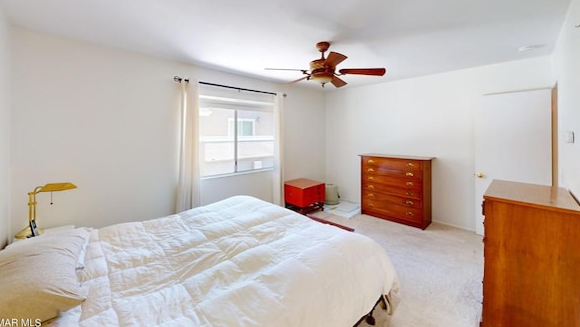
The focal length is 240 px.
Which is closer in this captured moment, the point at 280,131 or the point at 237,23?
the point at 237,23

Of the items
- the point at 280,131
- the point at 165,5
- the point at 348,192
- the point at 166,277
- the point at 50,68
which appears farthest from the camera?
the point at 348,192

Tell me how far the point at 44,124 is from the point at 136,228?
1.53 meters

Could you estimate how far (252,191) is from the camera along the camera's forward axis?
4245 mm

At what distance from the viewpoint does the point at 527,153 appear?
9.50 ft

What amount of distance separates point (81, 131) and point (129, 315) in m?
2.38

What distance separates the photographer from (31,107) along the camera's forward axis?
240 centimetres

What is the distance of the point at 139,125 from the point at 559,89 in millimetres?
4740

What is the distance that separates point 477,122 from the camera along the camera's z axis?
3.28 meters

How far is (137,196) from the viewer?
3033mm

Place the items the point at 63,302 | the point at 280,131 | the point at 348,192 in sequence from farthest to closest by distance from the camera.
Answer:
the point at 348,192, the point at 280,131, the point at 63,302

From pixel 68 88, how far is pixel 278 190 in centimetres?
303

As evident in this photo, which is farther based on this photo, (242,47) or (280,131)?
(280,131)

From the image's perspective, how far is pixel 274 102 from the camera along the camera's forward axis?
14.2ft

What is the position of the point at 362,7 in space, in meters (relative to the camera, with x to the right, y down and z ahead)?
(0.57, -1.21, 1.80)

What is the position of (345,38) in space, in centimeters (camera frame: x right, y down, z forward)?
(57, -126, 236)

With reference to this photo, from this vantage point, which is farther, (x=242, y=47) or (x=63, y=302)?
(x=242, y=47)

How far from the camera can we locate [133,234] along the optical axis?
6.46ft

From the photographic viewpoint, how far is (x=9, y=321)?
3.18 feet

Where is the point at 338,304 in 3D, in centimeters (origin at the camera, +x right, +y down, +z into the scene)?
(28, 80, 136)

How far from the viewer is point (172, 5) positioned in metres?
1.83

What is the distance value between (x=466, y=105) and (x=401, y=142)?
110cm

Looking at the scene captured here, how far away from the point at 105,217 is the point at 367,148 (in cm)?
421
